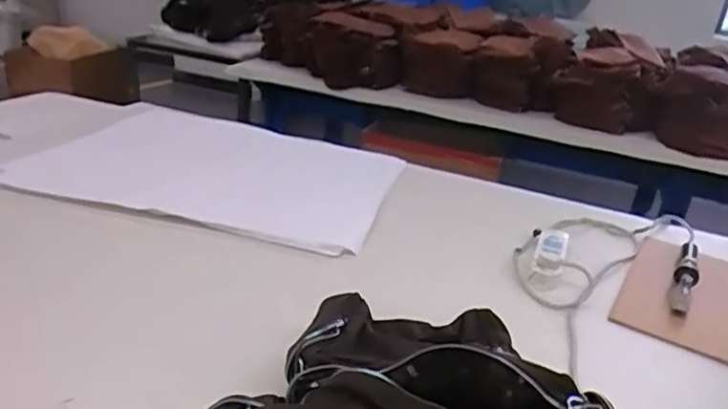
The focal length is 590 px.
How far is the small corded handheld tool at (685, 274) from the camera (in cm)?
103.8
